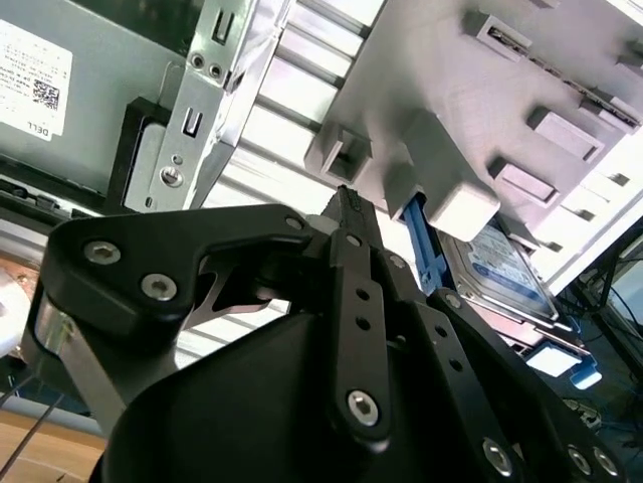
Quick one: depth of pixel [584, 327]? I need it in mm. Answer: 1501
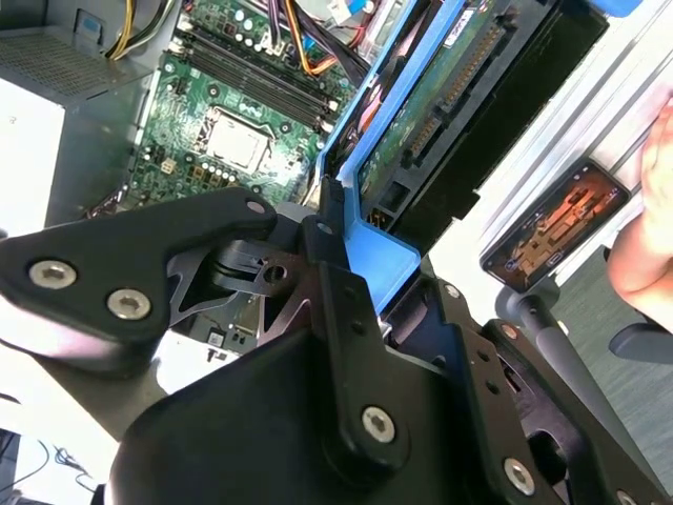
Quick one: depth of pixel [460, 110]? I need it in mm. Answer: 113
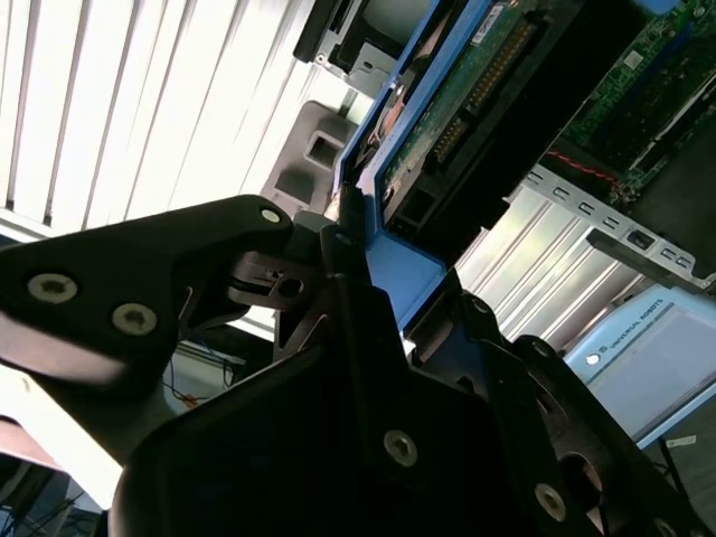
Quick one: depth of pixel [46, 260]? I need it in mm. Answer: 70
